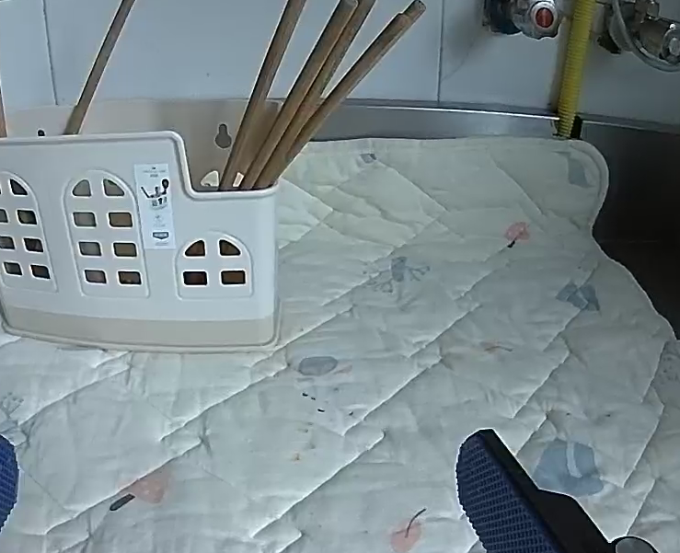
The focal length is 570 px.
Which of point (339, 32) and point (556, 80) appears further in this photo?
point (556, 80)

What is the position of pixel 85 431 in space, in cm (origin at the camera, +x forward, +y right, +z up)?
(27.6, -13.5, -8.5)

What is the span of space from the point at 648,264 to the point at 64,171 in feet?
1.647

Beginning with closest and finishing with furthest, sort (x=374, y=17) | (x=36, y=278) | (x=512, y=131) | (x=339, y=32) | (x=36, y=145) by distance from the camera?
(x=339, y=32) < (x=36, y=145) < (x=36, y=278) < (x=374, y=17) < (x=512, y=131)

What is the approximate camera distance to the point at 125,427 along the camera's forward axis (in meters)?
0.281

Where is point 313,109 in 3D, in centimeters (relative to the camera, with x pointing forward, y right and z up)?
(26.3, -1.1, 8.0)

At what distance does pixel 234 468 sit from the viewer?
10.51 inches

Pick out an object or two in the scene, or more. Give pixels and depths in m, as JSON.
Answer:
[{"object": "quilted mat", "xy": [235, 435], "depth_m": 0.286}, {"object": "cream utensil holder", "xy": [134, 244], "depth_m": 0.306}]

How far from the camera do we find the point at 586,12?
42.5 centimetres

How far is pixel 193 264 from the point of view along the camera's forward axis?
0.317 metres

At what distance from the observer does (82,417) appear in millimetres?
283

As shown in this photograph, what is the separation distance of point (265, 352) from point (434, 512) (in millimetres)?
149

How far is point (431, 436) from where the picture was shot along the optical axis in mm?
296

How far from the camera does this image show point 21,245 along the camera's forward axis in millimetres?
307

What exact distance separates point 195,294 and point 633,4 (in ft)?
1.469

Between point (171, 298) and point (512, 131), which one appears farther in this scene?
point (512, 131)

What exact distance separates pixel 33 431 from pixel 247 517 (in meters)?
0.130

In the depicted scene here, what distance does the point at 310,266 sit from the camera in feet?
1.447
